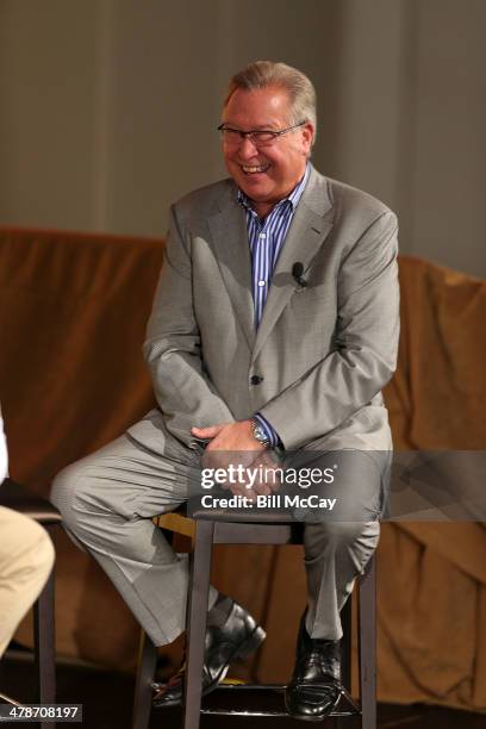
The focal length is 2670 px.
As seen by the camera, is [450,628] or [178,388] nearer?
[178,388]

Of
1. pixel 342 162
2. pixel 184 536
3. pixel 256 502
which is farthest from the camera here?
pixel 342 162

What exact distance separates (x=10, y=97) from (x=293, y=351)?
6733mm

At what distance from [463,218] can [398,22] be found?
854mm

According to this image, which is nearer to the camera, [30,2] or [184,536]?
[184,536]

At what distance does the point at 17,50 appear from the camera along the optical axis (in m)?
12.5

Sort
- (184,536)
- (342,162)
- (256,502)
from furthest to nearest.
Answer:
(342,162) → (184,536) → (256,502)

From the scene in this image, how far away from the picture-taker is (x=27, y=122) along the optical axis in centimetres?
1255

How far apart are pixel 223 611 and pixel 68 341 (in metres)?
1.69

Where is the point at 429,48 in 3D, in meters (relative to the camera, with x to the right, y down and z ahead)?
(0.77, -1.30, 11.00)

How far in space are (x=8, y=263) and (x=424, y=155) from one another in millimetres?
3647

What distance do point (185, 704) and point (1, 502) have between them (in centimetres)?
57

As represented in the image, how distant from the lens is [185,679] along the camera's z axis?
223 inches

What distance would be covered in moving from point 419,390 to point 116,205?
5.28m

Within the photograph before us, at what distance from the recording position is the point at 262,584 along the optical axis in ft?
24.9

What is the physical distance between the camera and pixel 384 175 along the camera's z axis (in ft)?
36.8

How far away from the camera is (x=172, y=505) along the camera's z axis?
6.05 meters

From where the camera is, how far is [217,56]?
11891 millimetres

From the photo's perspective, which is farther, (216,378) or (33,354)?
(33,354)

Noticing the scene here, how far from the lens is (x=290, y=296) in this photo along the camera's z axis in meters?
6.11

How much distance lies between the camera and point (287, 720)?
7031 mm

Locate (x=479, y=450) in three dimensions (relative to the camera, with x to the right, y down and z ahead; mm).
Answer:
(631, 231, 7141)

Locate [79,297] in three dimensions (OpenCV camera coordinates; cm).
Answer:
(-47, -20, 775)
